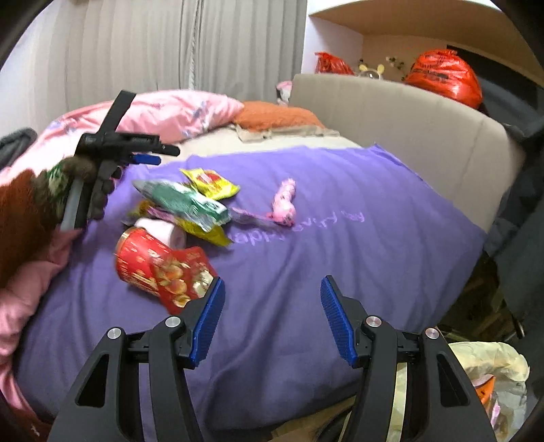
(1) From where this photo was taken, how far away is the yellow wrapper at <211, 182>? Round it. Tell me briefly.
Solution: Depth: 40 cm.
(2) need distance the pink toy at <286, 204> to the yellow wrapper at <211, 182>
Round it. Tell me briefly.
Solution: Roughly 16 cm.
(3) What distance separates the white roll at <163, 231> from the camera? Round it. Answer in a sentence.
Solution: The camera is 25 cm from the white roll at <163, 231>.
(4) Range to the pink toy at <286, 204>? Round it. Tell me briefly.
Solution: Around 34 cm.
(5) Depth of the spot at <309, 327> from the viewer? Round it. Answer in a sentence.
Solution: It's roughly 20 cm from the lens.
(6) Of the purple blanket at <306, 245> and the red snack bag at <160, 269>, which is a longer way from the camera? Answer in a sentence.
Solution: The purple blanket is further away.
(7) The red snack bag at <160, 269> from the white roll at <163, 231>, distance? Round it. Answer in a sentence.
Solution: It comes to 8 cm.
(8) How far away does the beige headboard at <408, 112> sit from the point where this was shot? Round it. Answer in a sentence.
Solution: I'd say 58 cm.
